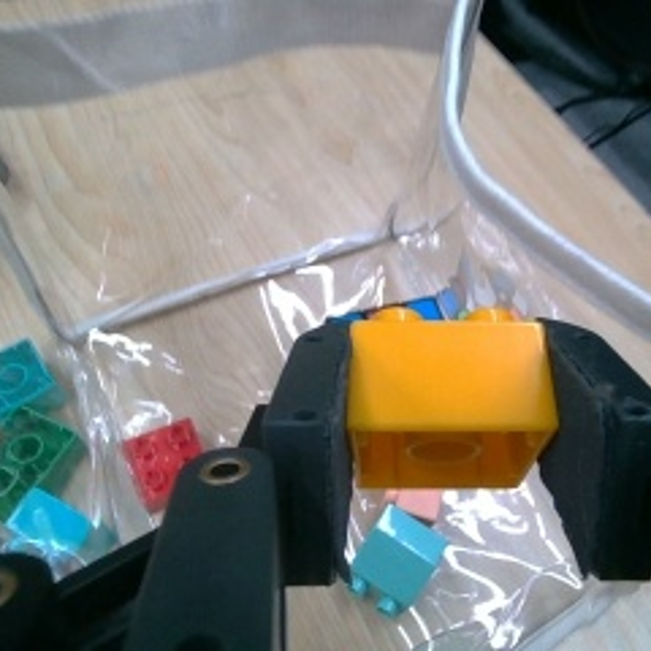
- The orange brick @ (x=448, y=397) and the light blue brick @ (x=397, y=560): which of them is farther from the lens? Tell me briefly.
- The light blue brick is more distant.
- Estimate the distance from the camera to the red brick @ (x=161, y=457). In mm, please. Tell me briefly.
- That's 267mm.
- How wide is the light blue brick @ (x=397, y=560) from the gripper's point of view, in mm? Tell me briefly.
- Probably around 32mm.
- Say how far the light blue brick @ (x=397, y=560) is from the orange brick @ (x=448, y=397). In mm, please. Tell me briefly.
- Approximately 183mm.
